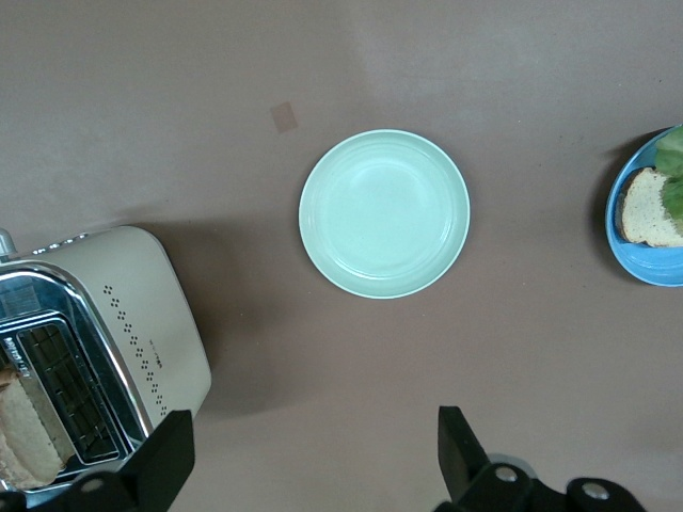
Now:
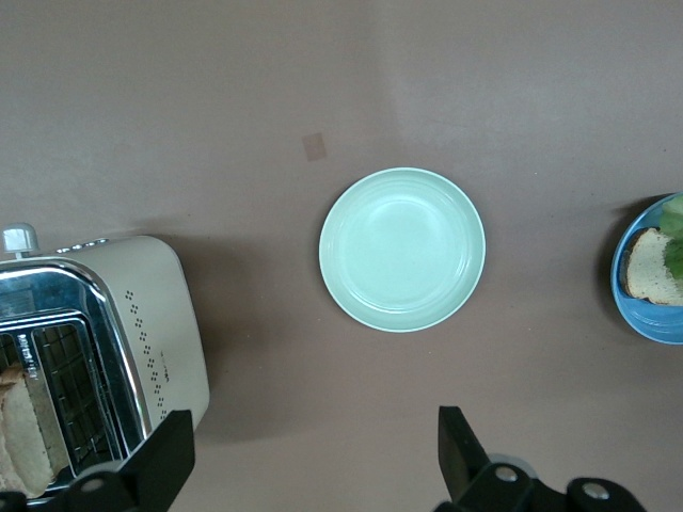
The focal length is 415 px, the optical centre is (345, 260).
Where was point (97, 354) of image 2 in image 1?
[82, 350]
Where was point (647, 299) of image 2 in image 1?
[645, 242]
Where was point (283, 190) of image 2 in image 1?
[257, 166]
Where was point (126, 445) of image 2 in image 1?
[125, 433]
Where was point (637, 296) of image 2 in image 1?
[634, 240]
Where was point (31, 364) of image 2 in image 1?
[22, 364]
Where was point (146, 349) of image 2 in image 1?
[133, 339]
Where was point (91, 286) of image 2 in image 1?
[65, 286]
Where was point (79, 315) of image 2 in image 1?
[58, 314]
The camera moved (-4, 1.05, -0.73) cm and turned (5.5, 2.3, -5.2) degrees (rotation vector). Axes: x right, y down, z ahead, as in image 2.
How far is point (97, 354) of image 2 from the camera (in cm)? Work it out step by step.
Match in image 1: (82, 350)
Lens distortion: small
With the camera's turn undone = (82, 350) rotated by (-5.5, -2.3, 5.2) degrees = (42, 369)
Parallax in x = 42 − 97 = -55 px
Pixels from centre = 42 − 345 = -303 px
Depth = (focal length × move right − pixels from centre × move ahead) ÷ parallax = (415 × (-4) − (-303) × (-0.73)) ÷ (-55) = (-1660 − 221.19) ÷ (-55) = -1881.19 ÷ (-55) = 34.2 cm
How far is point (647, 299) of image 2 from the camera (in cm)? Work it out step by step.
Match in image 1: (645, 242)
Lens distortion: small
With the camera's turn undone = (645, 242) rotated by (-5.5, -2.3, 5.2) degrees = (620, 308)
Parallax in x = 620 − 647 = -27 px
Pixels from centre = 620 − 345 = 275 px
Depth = (focal length × move right − pixels from centre × move ahead) ÷ parallax = (415 × (-4) − 275 × (-0.73)) ÷ (-27) = (-1660 − (-200.75)) ÷ (-27) = -1459.25 ÷ (-27) = 54.0 cm
